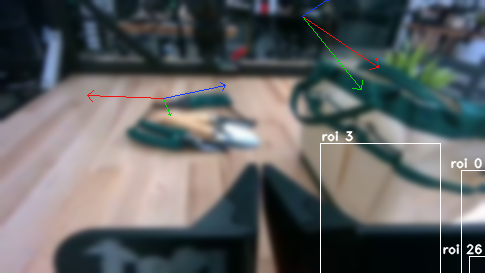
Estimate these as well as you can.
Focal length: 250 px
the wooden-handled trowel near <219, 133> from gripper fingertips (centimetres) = 30.5
